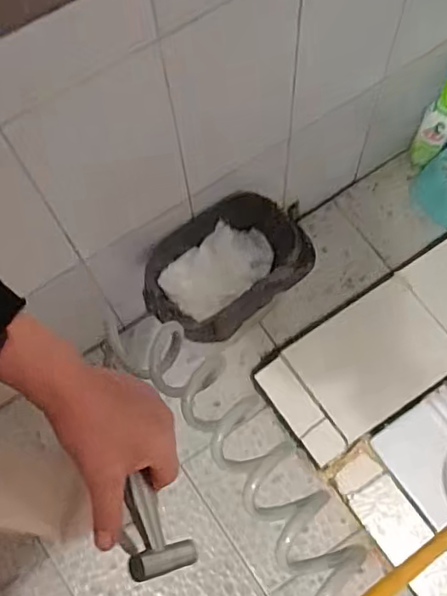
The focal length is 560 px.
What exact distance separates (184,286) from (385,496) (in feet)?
1.83

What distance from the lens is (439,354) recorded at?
1127mm

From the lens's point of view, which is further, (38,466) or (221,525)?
(221,525)

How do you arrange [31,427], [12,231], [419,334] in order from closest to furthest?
[12,231] < [31,427] < [419,334]

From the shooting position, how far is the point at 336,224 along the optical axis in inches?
49.94

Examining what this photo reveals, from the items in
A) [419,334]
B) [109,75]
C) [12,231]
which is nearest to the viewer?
[109,75]

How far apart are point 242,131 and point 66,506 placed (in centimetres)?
67.3

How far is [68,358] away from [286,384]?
2.604 feet

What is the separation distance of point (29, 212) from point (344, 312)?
674mm

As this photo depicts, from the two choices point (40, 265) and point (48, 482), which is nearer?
point (40, 265)

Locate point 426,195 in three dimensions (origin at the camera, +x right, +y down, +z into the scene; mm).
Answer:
(443, -216, 1253)

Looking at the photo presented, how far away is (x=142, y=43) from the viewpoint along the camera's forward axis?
68.5 cm

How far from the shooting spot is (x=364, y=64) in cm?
96.4

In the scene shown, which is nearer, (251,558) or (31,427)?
(31,427)

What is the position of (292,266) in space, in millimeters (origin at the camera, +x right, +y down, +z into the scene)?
(118, -49, 963)

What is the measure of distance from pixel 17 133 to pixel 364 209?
808mm

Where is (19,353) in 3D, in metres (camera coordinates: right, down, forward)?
(-0.126, 0.036, 0.353)

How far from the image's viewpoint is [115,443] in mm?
383

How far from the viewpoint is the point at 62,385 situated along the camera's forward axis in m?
0.37

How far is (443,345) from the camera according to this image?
3.725 ft

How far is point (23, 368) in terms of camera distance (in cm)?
35.6

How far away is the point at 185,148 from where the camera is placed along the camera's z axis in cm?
86.4

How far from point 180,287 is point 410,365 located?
19.34 inches
